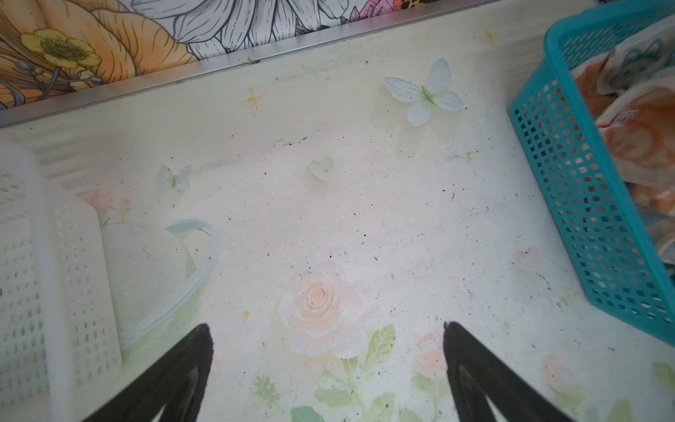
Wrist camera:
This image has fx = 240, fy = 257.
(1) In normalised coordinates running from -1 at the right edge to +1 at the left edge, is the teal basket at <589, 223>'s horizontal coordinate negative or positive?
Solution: negative
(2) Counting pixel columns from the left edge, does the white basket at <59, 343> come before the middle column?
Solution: yes
